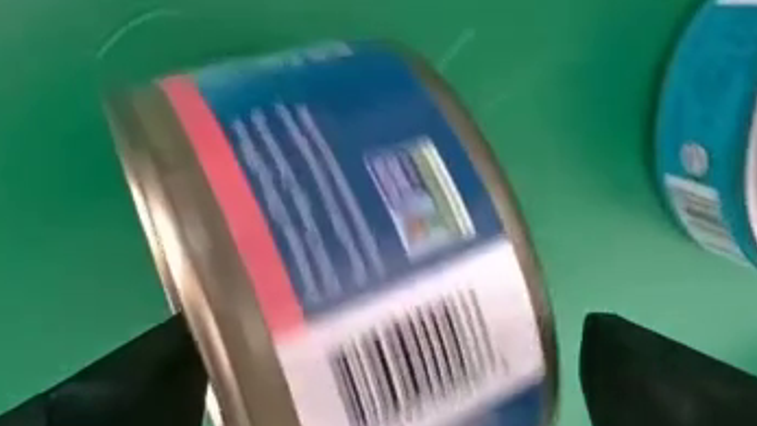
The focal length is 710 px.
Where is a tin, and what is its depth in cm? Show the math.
Pixel: (350, 271)
Endpoints: (201, 348), (523, 227)
Span in the image = √((523 − 201)² + (348 − 227)²) = 344 px
Physical span ≈ 4.5 cm
Distance from the camera = focal length × physical span / span in the image = 710 × 4.5 / 344 = 9.3 cm
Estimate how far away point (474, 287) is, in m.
0.090
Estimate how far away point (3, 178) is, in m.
0.145
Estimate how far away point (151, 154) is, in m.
0.089
